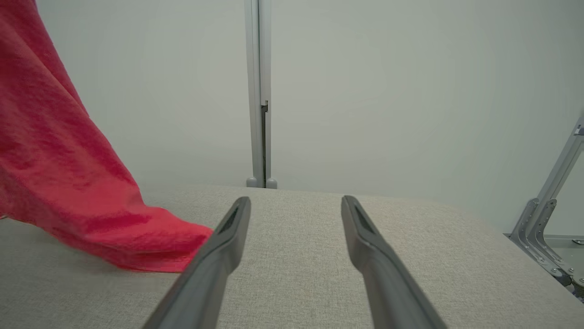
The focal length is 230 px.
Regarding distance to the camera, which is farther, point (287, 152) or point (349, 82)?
point (287, 152)

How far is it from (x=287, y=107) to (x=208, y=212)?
18.68 inches

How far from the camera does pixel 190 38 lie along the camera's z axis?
0.650m

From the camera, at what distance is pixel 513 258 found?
31.5 cm

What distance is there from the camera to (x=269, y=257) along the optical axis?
27.9 cm

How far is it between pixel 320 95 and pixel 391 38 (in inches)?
9.65

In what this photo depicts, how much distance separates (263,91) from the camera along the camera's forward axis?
27.73 inches

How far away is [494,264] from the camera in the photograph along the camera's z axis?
0.298 metres

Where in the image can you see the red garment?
[59,183]

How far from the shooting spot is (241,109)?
72.9 centimetres

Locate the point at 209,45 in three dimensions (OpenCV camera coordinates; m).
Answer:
(-0.246, -0.402, 0.656)

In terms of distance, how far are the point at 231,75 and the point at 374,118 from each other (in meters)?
0.468

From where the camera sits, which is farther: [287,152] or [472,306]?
[287,152]

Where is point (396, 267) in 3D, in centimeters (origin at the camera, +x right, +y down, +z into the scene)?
(3.1, 2.6, 6.7)

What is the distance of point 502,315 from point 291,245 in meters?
0.244

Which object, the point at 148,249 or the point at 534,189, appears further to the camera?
the point at 534,189

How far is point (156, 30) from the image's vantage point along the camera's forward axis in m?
0.647

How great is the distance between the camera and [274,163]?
80.1cm
